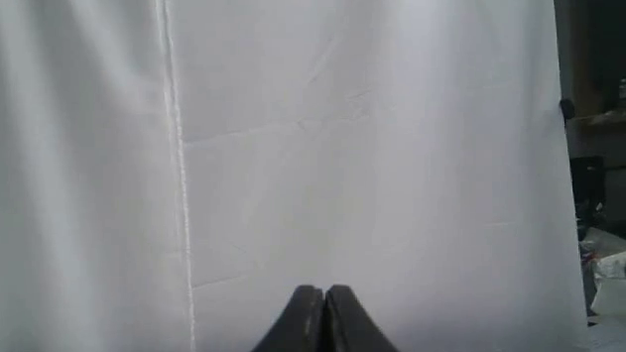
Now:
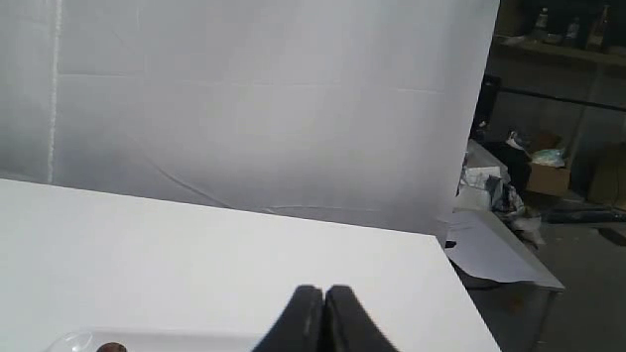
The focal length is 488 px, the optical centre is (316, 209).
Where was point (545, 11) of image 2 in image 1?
[624, 82]
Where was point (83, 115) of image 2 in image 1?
[216, 318]
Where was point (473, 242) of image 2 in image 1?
out of view
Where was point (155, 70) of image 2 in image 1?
[267, 265]
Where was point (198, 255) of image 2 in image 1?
out of view
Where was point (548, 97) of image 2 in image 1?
out of view
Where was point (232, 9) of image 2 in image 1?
[321, 198]
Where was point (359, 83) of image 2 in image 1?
[449, 230]
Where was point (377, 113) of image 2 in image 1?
[475, 252]
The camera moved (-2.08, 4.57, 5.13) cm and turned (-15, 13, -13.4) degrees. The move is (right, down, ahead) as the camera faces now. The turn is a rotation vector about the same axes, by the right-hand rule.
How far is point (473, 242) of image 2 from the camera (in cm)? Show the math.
Match in image 1: out of view, so can't triangulate
Depth ~ 105.6 cm
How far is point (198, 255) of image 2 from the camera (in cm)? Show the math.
Match in image 1: out of view, so can't triangulate
Depth ~ 57.2 cm
